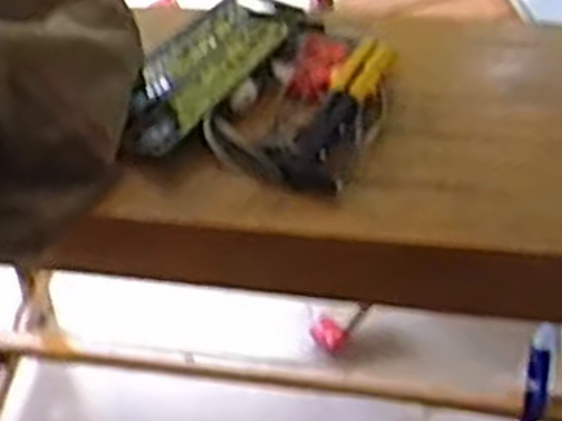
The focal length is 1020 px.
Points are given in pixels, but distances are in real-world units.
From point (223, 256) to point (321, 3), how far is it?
3.298 feet

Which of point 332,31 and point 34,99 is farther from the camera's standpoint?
point 332,31

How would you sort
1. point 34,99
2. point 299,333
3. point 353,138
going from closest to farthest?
point 34,99
point 353,138
point 299,333

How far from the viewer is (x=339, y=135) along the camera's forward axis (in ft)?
4.164

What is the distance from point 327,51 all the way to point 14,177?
1.531 feet

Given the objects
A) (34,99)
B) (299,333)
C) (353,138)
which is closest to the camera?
(34,99)

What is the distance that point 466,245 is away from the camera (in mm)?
1171

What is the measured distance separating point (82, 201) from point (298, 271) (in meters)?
0.273

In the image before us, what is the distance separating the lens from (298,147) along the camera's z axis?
122.9 cm

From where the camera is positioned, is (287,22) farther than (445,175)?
Yes

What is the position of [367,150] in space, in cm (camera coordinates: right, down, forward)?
(10.6, -7.3, 126.5)

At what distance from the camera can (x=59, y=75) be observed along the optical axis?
1.204 m

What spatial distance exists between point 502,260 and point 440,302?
0.117 meters

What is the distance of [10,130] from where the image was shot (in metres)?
1.155

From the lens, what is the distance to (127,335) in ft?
6.739

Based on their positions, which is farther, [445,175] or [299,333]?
[299,333]

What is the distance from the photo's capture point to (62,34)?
47.64 inches

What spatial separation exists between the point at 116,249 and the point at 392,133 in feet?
1.274

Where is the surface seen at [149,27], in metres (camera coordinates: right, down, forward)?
(-0.202, -0.282, 1.557)

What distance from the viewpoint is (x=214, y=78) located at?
1.342 meters

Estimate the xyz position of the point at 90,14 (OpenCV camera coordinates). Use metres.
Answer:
(-0.241, -0.248, 1.277)

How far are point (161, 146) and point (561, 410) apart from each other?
2.825 ft

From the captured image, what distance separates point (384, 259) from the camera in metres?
1.204
